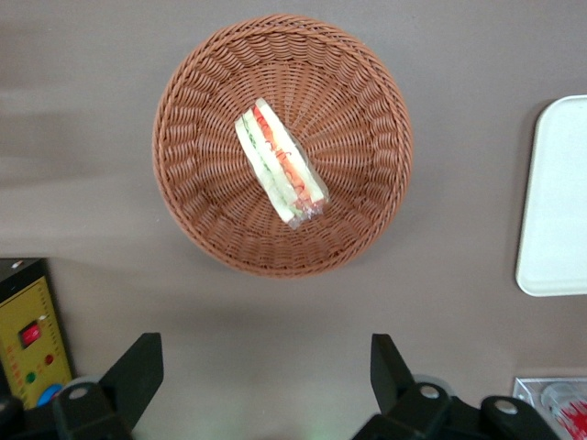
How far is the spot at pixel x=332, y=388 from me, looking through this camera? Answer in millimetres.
I'd say 566 mm.
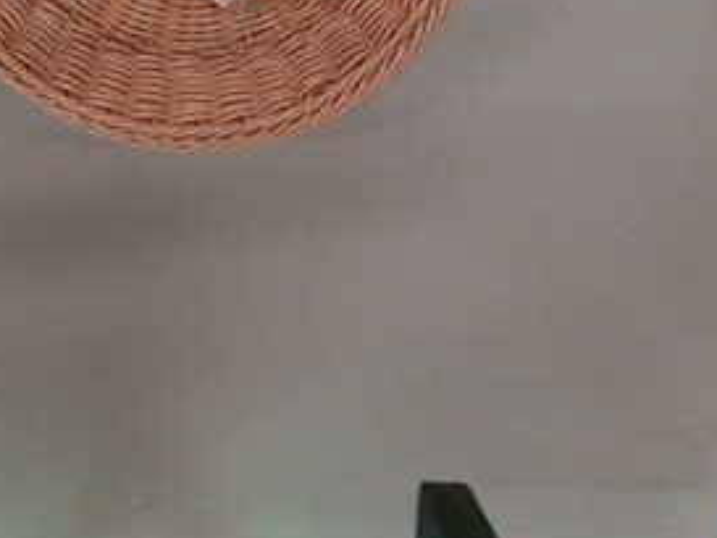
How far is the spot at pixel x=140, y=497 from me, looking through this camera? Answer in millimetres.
I'd say 690 mm.
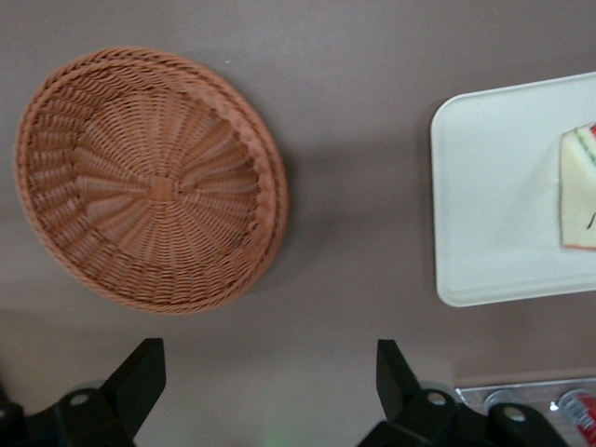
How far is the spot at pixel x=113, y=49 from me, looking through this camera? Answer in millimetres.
I'd say 330 mm.
